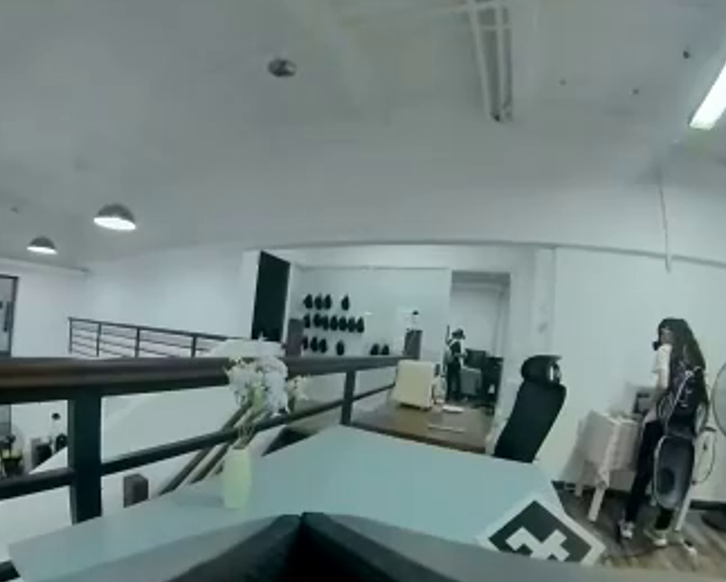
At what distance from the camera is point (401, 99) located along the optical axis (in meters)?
3.527

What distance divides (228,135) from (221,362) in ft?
13.672

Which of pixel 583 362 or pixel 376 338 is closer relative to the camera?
pixel 583 362

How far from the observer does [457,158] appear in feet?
11.457

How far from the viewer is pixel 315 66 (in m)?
3.034

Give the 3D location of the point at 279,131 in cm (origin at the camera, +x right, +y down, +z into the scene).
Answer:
(-100.1, -208.8, 416.2)

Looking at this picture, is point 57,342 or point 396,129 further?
point 57,342

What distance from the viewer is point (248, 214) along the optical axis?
13.965 ft

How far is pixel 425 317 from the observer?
5533 millimetres

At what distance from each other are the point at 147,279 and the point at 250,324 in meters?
2.434

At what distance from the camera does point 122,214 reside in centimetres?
360.4

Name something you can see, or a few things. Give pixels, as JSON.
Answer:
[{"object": "person", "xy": [673, 416]}]

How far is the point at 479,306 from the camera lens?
19.066 feet

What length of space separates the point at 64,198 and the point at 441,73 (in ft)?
21.286

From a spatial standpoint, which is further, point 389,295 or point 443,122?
point 389,295

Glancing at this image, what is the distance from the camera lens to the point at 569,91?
9.524ft

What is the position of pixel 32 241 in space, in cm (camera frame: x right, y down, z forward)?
(-593.5, -115.4, 446.5)

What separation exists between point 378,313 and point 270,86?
3.750 m
